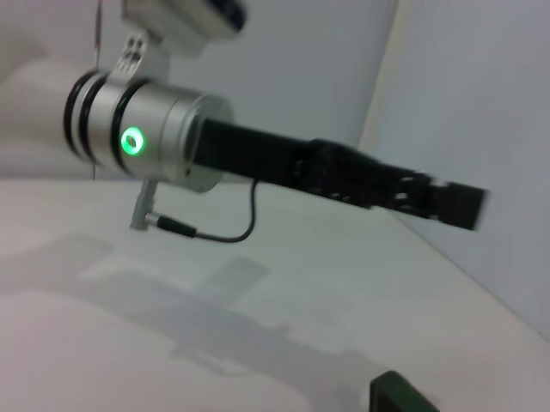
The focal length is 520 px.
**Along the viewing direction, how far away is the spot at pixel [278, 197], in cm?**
63 cm

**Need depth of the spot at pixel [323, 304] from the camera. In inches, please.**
18 in

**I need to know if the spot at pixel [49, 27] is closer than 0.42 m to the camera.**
no

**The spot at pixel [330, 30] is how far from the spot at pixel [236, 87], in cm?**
13 cm

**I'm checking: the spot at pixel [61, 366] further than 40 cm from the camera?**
no

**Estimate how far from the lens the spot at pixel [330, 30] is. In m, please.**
0.63 m

